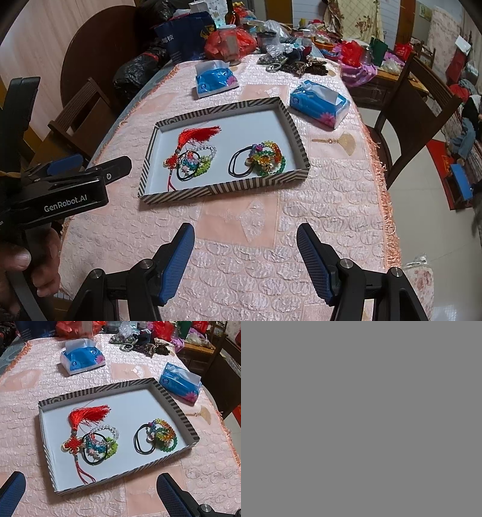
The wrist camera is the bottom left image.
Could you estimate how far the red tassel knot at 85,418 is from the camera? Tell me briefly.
About 0.37 m from the camera.

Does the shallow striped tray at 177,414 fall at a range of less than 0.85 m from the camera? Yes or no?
yes

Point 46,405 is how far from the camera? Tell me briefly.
0.36 m.

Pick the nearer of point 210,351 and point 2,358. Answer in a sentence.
It's point 2,358.

